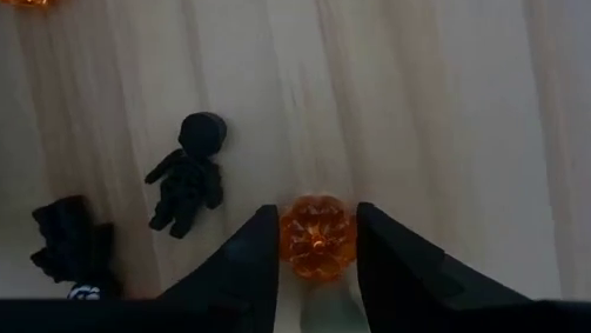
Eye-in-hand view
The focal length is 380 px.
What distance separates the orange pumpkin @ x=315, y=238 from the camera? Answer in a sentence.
The orange pumpkin @ x=315, y=238 sits about 10.8 centimeters away.
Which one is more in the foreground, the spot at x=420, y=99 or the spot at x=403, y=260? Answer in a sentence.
The spot at x=403, y=260 is nearer the lens.
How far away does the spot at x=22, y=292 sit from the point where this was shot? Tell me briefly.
Close to 11.6 centimeters.
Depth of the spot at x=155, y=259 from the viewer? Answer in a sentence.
Its depth is about 11.5 centimeters.
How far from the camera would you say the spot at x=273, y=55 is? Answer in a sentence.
I'd estimate 11.1 centimeters.
